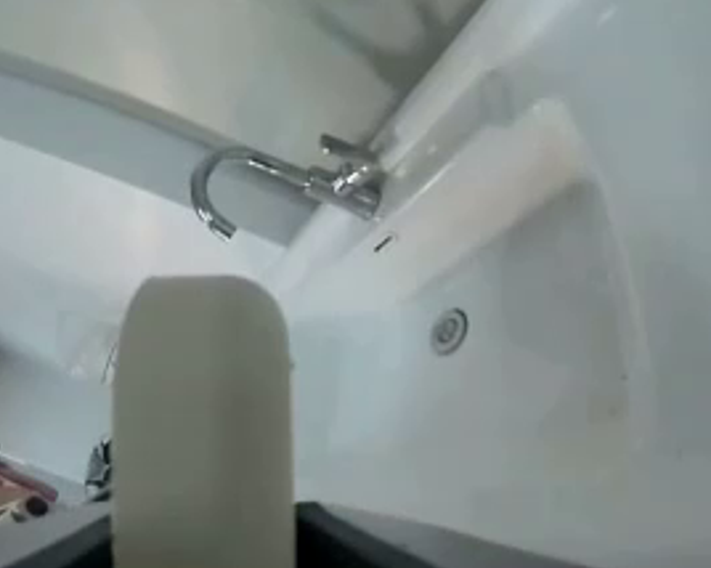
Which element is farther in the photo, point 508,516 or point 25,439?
point 25,439

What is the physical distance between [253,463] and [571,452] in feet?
1.31

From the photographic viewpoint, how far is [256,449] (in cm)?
8.1

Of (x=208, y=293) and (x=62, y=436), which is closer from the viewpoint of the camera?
(x=208, y=293)

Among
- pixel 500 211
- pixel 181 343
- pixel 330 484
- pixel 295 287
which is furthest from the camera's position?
pixel 295 287

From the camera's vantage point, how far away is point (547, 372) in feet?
1.43

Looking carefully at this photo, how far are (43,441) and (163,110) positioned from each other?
420.7cm

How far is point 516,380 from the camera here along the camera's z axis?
1.553 feet

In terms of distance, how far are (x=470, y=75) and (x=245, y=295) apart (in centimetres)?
48.0

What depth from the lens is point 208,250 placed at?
0.88 metres

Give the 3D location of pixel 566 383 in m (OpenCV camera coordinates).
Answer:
(0.219, 0.096, 0.412)

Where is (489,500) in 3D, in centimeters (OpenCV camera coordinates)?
(16.3, 23.7, 43.7)

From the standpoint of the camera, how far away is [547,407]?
0.42 meters

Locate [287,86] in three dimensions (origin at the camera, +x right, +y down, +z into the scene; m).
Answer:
(-0.101, -0.343, 0.661)

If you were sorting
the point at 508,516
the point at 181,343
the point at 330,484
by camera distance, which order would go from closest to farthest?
the point at 181,343 → the point at 508,516 → the point at 330,484

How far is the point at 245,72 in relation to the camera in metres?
0.64

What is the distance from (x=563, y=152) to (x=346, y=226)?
1.165ft

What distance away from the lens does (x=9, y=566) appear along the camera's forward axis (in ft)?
0.15

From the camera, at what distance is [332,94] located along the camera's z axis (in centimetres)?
67.1

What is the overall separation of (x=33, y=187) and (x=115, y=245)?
0.858 ft

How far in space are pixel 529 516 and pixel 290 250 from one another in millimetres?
604

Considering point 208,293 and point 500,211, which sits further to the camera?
point 500,211

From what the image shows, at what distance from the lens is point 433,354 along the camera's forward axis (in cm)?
60.3
